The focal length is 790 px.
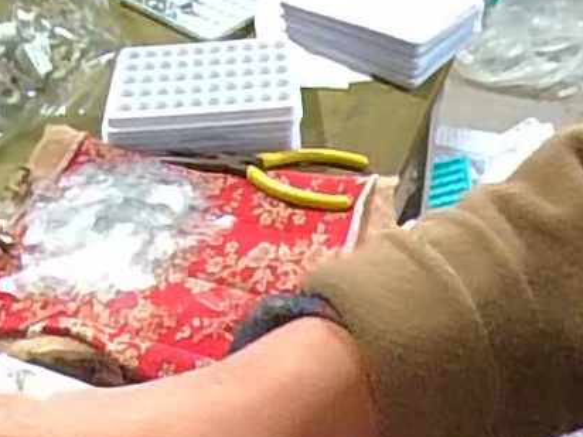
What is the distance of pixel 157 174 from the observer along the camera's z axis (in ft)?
1.58

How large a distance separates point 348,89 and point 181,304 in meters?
0.23

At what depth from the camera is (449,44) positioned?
0.56m

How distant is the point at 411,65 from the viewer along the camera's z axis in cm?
55.3

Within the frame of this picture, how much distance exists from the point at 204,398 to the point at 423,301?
0.07 m

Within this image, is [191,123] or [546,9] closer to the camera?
[191,123]

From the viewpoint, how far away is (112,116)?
1.640 ft

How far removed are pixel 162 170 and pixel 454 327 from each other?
27.5 cm

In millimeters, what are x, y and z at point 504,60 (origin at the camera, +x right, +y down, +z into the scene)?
(460, -343, 1731)

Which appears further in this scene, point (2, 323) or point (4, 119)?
point (4, 119)

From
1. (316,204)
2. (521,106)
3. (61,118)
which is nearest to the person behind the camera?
(316,204)

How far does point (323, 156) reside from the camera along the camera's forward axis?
1.656 ft

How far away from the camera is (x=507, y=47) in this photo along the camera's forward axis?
1744 mm

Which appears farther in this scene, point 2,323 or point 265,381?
point 2,323

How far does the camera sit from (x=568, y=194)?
284mm

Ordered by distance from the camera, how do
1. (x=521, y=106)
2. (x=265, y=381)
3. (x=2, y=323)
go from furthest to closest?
1. (x=521, y=106)
2. (x=2, y=323)
3. (x=265, y=381)

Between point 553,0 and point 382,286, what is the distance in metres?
1.73

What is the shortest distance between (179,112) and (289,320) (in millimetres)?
262

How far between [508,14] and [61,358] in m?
1.65

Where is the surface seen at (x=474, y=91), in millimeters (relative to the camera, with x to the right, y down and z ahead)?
(393, -274, 1716)

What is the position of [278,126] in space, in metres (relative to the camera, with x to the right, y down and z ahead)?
(-0.009, -0.058, 0.498)

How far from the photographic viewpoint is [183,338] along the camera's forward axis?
0.39 metres

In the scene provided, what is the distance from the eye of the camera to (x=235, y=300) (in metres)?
0.41
